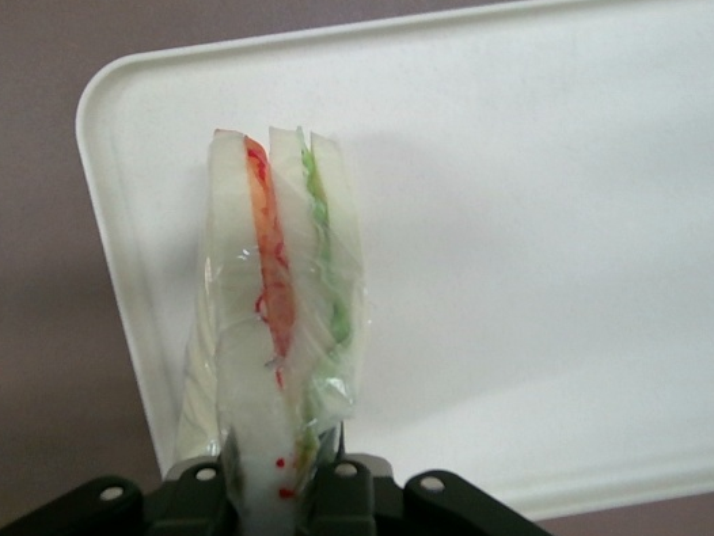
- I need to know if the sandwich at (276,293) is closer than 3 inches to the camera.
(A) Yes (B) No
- (B)
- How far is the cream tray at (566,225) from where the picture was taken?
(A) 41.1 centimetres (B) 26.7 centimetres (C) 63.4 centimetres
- (B)
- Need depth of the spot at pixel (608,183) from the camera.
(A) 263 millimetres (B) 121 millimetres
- (A)
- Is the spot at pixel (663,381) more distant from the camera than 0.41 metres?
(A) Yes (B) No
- (B)
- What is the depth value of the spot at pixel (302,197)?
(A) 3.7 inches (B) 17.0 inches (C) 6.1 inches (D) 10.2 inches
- (C)
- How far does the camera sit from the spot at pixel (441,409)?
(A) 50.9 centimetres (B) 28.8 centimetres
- (B)
